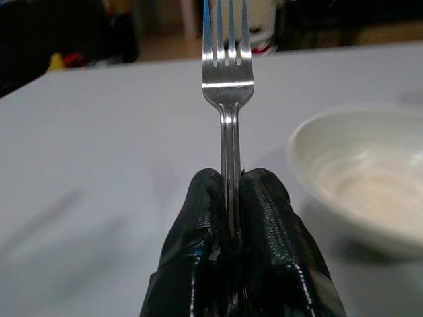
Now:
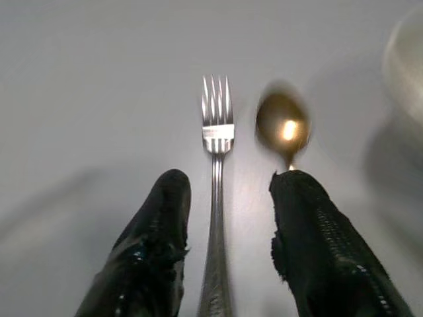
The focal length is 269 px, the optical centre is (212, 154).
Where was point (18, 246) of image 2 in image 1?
out of view
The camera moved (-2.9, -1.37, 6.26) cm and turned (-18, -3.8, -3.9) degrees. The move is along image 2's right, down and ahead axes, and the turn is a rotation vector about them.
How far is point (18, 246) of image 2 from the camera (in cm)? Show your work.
Same point in image 1: out of view, so can't triangulate
Depth by eye ≈ 17.3 cm
